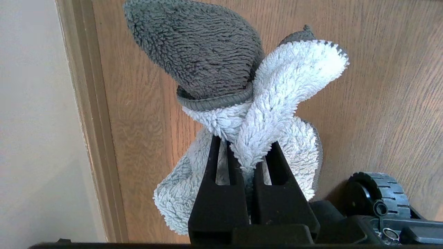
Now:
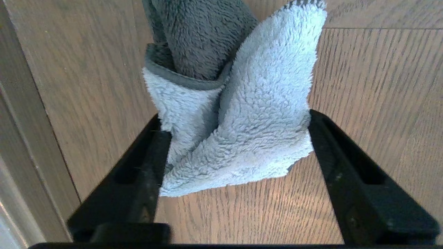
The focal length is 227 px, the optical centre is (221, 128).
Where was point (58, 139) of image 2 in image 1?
[98, 19]
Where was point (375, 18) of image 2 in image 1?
out of view
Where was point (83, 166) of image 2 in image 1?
[111, 41]
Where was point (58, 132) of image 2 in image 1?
[99, 14]
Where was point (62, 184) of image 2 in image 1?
[97, 51]
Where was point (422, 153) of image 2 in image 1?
[299, 25]
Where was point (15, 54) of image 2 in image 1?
out of view
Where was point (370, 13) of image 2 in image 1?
out of view
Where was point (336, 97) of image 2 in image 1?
out of view
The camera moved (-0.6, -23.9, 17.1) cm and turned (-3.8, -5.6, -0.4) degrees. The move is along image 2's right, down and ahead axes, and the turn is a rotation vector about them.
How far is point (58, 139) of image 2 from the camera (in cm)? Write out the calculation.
In image 1: (98, 19)
Lens distortion: small
With the camera's turn undone = (98, 19) rotated by (3.8, 5.6, 0.4) degrees = (123, 5)
Shift in y = 5 - 139 = -134 px
Pixels from centre = 5 - 128 = -123 px
Depth = (focal length * move down - pixels from centre * move ahead) / shift = (227 * (-23.9) - (-123) * 17.1) / (-134) = (-5425.3 - (-2103.3)) / (-134) = -3322 / (-134) = 24.8 cm
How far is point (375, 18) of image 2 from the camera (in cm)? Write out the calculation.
In image 1: out of view, so can't triangulate
Depth: about 16.3 cm
